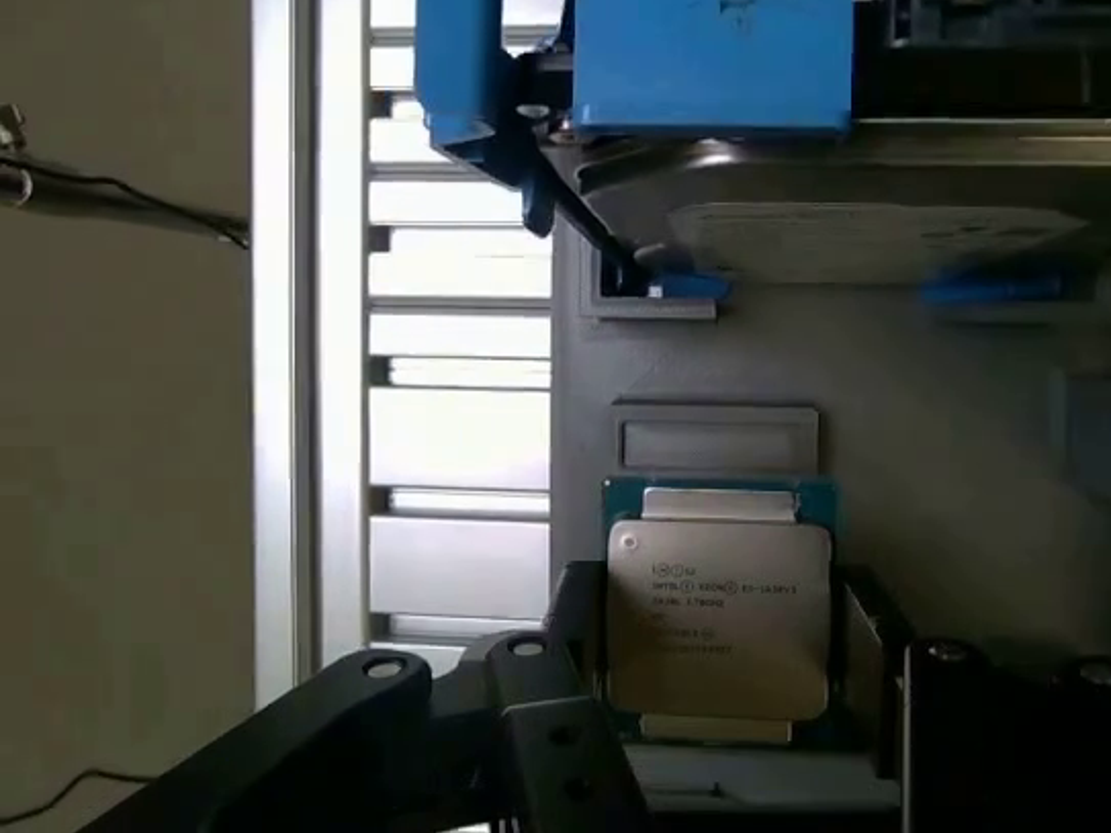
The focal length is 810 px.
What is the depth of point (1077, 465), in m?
0.210
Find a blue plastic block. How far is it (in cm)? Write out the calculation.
Pixel: (717, 25)
Opposite edges: (575, 28), (852, 28)
Apparent size = 852 - 575 = 277 px
Real size ≈ 2.5 cm
Depth = focal length × real size / apparent size = 810 × 2.5 / 277 = 7.3 cm
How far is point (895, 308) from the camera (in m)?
0.222
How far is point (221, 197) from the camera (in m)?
1.072
